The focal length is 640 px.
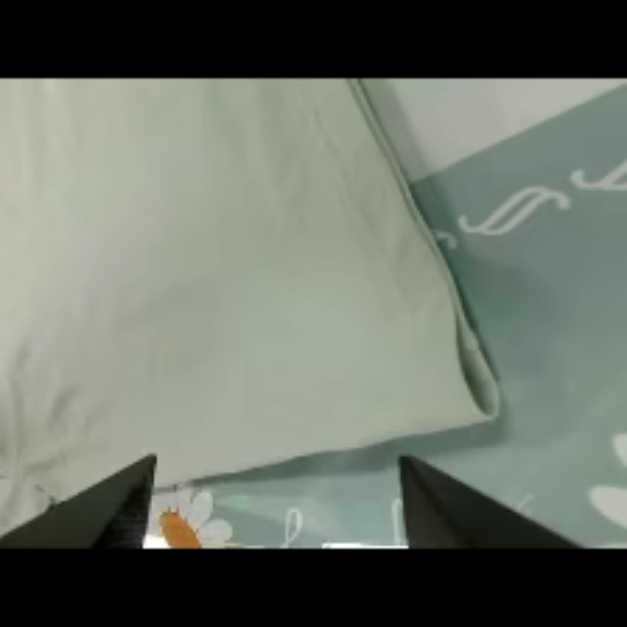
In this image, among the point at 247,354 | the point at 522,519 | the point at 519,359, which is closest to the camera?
the point at 522,519

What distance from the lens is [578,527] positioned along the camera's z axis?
21.1 cm

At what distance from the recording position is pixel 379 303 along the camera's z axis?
231 mm

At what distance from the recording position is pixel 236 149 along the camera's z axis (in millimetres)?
250

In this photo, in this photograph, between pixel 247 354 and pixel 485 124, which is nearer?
pixel 485 124

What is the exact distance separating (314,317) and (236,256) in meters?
0.05

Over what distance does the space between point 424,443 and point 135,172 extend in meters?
0.18

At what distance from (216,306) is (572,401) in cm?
15.8

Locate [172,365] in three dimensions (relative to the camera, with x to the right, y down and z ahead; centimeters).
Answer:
(-5.3, 0.9, 33.9)

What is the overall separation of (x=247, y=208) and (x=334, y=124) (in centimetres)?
5.6

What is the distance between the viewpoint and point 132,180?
30.4 centimetres

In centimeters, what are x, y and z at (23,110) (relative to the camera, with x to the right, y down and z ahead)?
(-13.3, -12.7, 34.4)

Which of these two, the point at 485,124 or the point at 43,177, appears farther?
the point at 43,177

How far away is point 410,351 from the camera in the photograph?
0.23 metres

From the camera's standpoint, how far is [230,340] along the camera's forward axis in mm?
297

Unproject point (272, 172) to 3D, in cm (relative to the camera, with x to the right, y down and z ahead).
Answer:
(0.0, -6.6, 24.2)

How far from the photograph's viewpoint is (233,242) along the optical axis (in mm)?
271

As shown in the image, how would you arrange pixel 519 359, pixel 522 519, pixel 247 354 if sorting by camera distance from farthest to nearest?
1. pixel 247 354
2. pixel 519 359
3. pixel 522 519

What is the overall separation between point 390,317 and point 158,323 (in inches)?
5.72

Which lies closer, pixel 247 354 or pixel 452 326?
pixel 452 326

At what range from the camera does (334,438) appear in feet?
0.90

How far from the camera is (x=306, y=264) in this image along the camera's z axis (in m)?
0.25

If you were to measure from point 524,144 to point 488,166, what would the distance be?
1.2 cm
